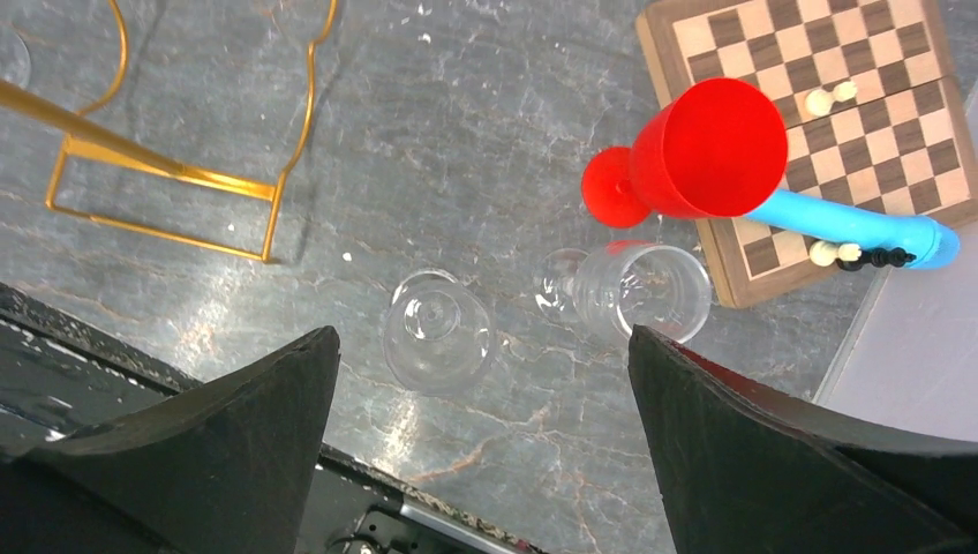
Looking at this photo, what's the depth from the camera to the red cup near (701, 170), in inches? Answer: Approximately 13.7 inches.
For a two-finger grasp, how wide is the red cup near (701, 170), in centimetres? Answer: About 7.6 centimetres across.
